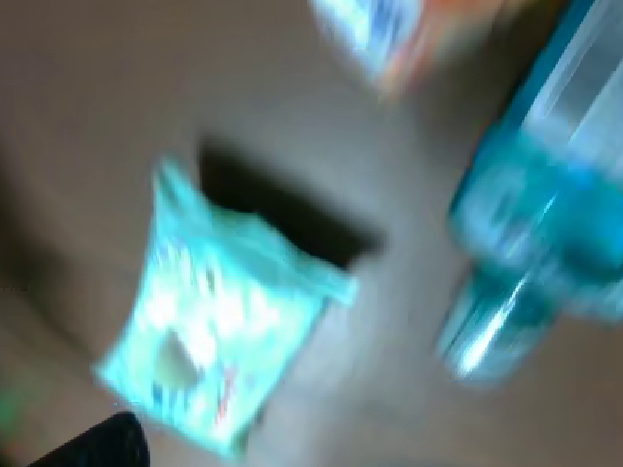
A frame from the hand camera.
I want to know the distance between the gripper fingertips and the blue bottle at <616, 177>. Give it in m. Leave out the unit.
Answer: 0.097
